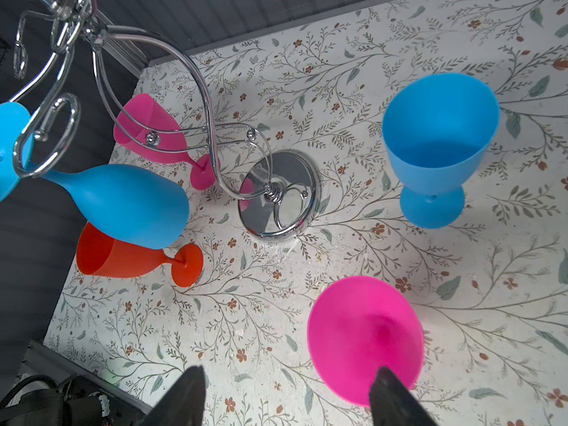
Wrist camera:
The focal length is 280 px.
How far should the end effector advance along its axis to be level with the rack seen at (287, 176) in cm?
37.6 cm.
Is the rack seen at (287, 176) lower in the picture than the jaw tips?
No.
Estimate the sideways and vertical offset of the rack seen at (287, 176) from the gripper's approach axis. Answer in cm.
Left by 0.9 cm / down by 4.6 cm.
